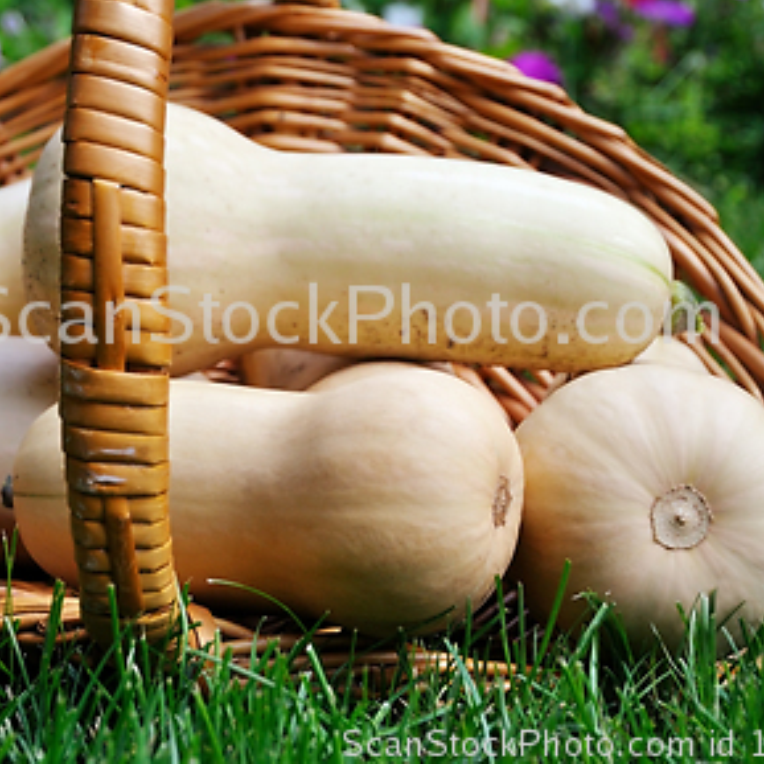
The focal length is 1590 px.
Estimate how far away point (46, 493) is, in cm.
56.4
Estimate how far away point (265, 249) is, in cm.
63.4
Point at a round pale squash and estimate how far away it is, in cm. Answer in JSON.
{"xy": [662, 503], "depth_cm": 56.6}
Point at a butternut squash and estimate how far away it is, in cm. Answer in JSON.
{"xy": [374, 257], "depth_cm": 62.6}
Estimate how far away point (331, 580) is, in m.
0.54
